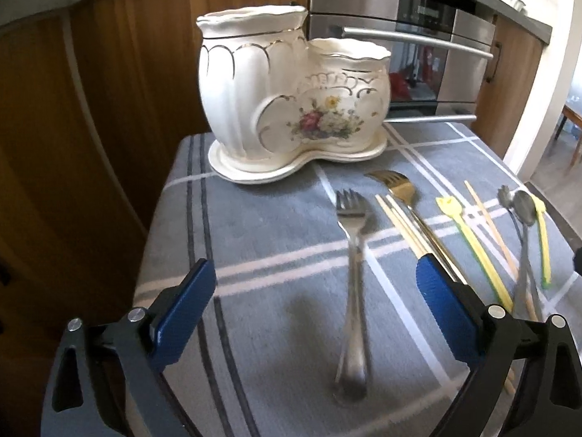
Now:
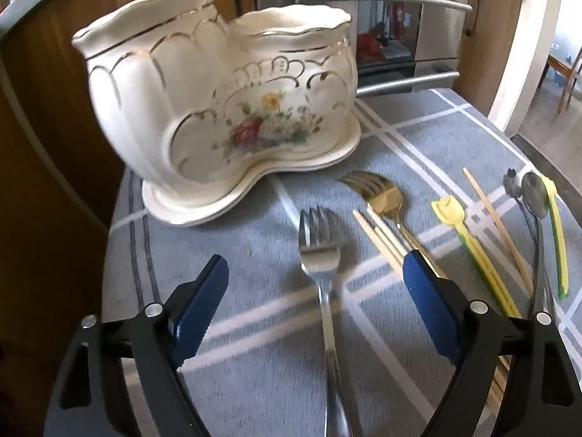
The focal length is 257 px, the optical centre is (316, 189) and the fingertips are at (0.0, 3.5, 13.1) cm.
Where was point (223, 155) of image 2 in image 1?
[290, 133]
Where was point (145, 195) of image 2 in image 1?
[211, 158]
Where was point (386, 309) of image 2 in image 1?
[397, 265]
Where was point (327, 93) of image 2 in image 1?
[369, 103]
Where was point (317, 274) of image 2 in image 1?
[347, 232]
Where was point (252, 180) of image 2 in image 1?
[303, 160]
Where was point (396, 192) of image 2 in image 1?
[410, 187]
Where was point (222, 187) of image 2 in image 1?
[281, 160]
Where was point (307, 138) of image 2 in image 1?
[349, 135]
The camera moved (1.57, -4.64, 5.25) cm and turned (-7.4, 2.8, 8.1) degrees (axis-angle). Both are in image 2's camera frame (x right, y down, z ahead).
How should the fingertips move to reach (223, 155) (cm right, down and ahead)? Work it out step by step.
Same point in image 1: (290, 133)
Lens distortion: small
Without the rotation = (290, 133) rotated by (7.4, -2.8, -8.1) degrees = (266, 102)
Disparity in y = 102 - 155 = -53 px
Pixels from centre = 102 - 189 = -87 px
Depth = (focal length · move down - pixels from centre · move ahead) / disparity = (257 · (-4.64) - (-87) · 5.25) / (-53) = (-1192.48 - (-456.75)) / (-53) = -735.73 / (-53) = 13.9 cm
Right of the camera ≈ -5.3 cm
Down from the camera ≈ -1.9 cm
Offset = (right, down, depth) - fingertips = (-5.3, -1.9, 13.9) - (0.0, 3.5, 13.1) = (-5.3, -5.4, 0.8) cm
Would the fingertips close on that exact spot? no
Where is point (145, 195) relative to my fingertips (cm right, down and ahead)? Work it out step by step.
Same point in image 1: (211, 158)
Lens distortion: noticeable, but triangulation still works here
Without the rotation = (211, 158) rotated by (7.4, -2.8, -8.1) degrees = (188, 139)
Disparity in y = 139 - 195 = -56 px
Pixels from centre = 139 - 189 = -50 px
Depth = (focal length · move down - pixels from centre · move ahead) / disparity = (257 · (-4.64) - (-50) · 5.25) / (-56) = (-1192.48 - (-262.5)) / (-56) = -929.98 / (-56) = 16.6 cm
Right of the camera ≈ -13.1 cm
Down from the camera ≈ 0.5 cm
Offset = (right, down, depth) - fingertips = (-13.1, 0.5, 16.6) - (0.0, 3.5, 13.1) = (-13.1, -3.0, 3.5) cm
Would the fingertips close on that exact spot? no
